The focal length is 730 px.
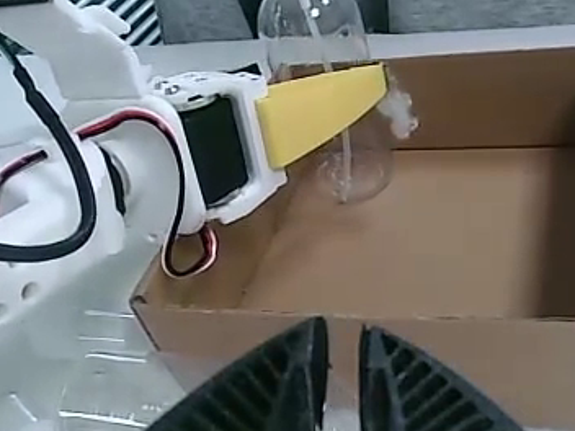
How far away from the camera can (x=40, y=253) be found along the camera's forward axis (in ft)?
0.673

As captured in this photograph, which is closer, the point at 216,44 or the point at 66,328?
the point at 66,328

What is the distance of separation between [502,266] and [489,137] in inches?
3.54

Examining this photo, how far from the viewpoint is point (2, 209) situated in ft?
0.742

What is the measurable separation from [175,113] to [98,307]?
12.0 centimetres

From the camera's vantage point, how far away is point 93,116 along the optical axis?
0.815 ft

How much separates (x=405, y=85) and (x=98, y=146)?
7.14 inches

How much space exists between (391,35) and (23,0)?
0.354 meters

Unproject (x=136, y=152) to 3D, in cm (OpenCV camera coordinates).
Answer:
(-4.8, -2.0, 24.5)

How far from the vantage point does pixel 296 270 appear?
35.1cm

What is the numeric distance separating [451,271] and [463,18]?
0.816ft

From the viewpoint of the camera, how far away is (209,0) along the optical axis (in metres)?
0.571

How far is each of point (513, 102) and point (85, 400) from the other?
0.781 ft

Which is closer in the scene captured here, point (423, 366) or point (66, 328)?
point (423, 366)

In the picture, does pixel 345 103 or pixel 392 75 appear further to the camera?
pixel 392 75

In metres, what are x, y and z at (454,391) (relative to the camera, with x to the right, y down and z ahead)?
(0.027, 0.028, 0.116)

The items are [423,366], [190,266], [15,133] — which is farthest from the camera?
[15,133]

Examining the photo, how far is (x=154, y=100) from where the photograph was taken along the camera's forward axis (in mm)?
243

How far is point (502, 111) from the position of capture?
14.38 inches

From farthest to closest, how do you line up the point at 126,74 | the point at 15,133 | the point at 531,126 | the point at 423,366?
the point at 15,133
the point at 531,126
the point at 126,74
the point at 423,366

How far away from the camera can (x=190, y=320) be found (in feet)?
0.863

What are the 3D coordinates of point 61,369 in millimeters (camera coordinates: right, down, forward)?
(-89, 61, 302)

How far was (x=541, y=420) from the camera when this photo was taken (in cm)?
23.6
